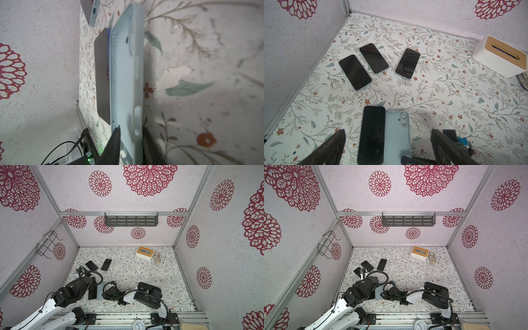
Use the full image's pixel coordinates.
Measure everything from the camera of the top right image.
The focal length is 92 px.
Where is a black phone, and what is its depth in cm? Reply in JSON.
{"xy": [370, 135], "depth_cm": 27.2}
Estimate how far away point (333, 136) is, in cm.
8.2
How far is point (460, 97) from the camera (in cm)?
35.9
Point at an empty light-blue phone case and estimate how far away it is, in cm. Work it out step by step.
Location: (397, 135)
Endpoints: (384, 137), (409, 137)
Size in pixels = 409 - 384 = 25 px
Physical size ≈ 7.7 cm
Distance from the camera = focal length · physical size / size in pixels = 92 · 7.7 / 25 = 28.3 cm
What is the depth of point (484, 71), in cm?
42.8
